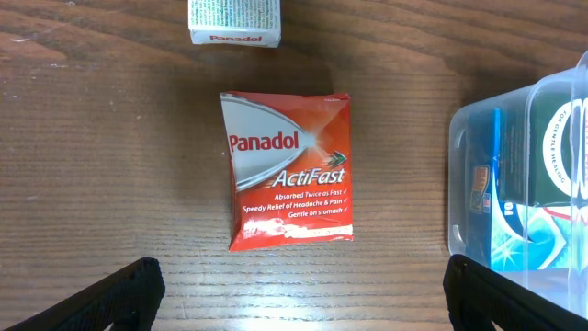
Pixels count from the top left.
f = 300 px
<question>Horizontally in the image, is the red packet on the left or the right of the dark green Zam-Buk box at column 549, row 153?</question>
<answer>left</answer>
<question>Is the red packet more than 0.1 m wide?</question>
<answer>no</answer>
